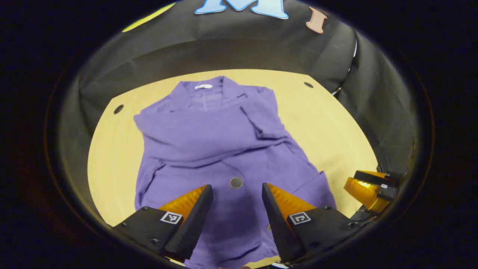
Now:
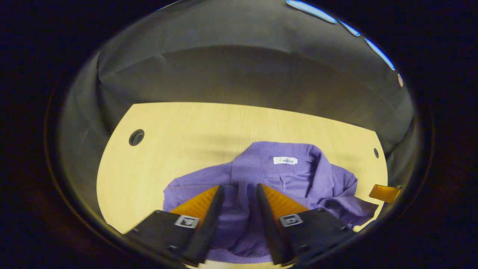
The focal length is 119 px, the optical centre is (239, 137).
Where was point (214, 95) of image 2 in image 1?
[163, 75]
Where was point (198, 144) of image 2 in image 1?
[157, 96]
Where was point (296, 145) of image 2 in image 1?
[211, 79]
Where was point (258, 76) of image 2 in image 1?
[184, 57]
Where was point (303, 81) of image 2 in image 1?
[211, 51]
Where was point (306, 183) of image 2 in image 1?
[220, 94]
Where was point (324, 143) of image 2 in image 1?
[237, 79]
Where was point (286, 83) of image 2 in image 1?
[201, 55]
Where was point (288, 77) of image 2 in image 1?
[200, 52]
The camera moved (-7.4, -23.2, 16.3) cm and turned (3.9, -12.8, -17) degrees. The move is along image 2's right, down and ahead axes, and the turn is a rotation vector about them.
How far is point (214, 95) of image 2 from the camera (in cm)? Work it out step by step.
Match in image 1: (163, 75)
Lens distortion: too large to triangulate
Depth: about 32.2 cm
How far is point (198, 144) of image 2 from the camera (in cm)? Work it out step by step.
Match in image 1: (157, 96)
Lens distortion: too large to triangulate
Depth: about 24.8 cm
